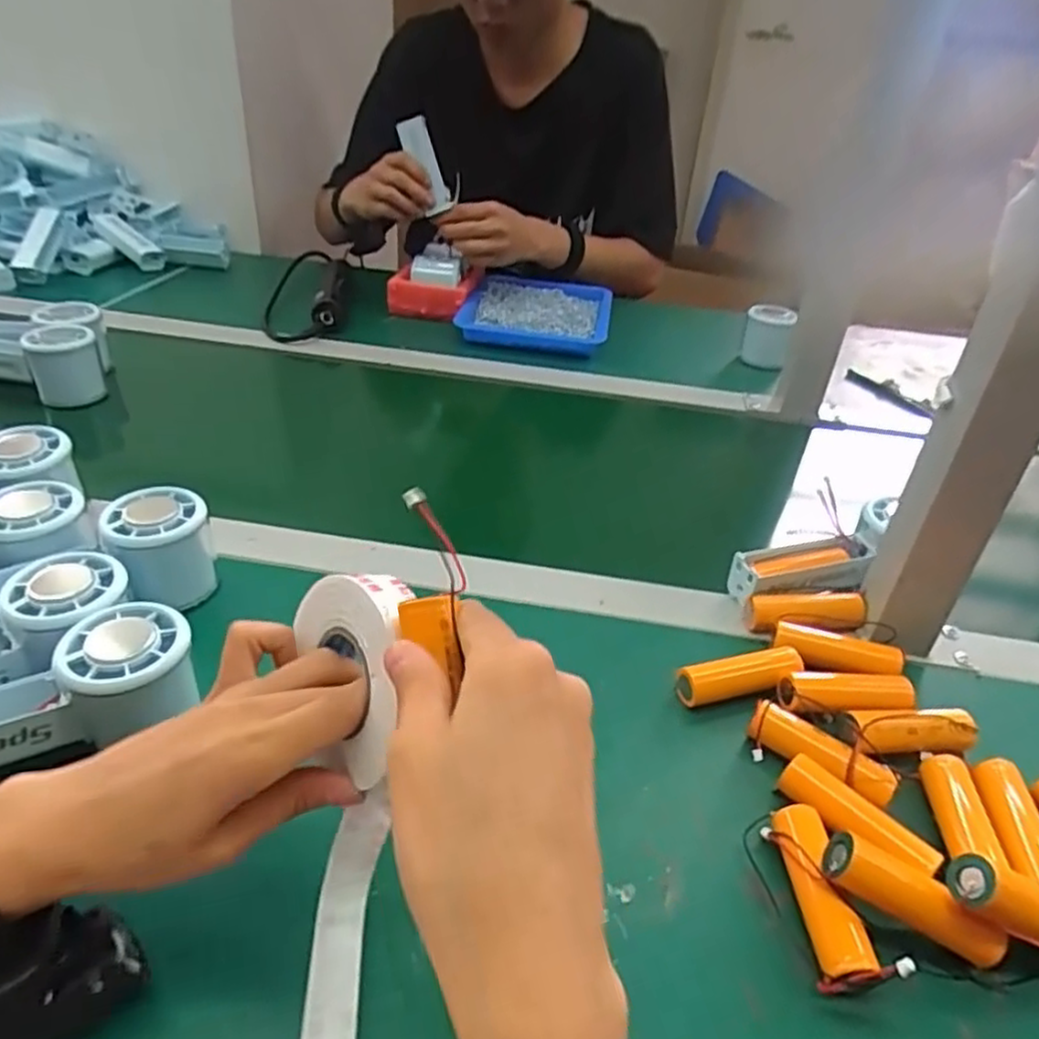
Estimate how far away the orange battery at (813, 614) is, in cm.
46.3
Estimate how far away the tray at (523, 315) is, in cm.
90.1
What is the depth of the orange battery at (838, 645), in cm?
43.5
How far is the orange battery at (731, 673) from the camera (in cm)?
41.4
